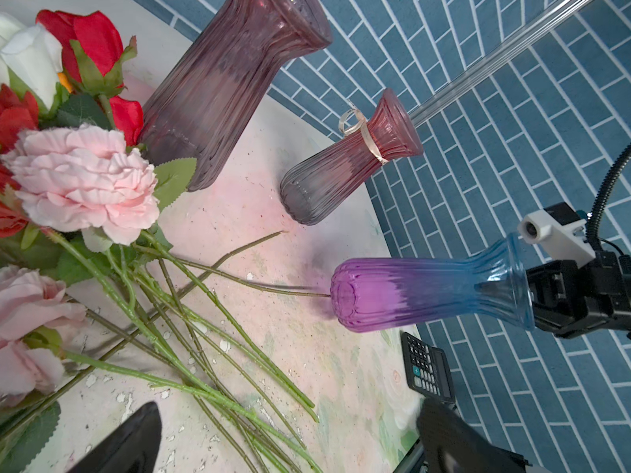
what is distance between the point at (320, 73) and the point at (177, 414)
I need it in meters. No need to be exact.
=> 0.66 meters
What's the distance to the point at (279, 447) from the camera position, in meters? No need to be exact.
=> 0.28 meters
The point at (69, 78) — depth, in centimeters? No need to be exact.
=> 21 centimeters
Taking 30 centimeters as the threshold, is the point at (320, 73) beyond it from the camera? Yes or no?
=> yes
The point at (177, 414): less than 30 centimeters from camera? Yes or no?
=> yes
